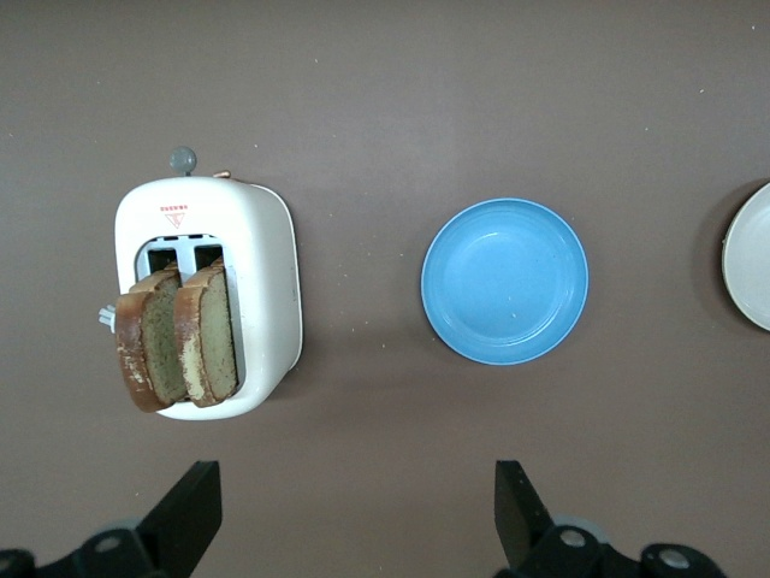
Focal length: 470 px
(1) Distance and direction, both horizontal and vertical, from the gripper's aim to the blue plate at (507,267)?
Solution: right: 0.152 m, then up: 0.058 m
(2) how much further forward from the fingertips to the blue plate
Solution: 0.405 m
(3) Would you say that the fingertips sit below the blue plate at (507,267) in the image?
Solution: yes
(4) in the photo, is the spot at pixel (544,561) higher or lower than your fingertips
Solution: lower
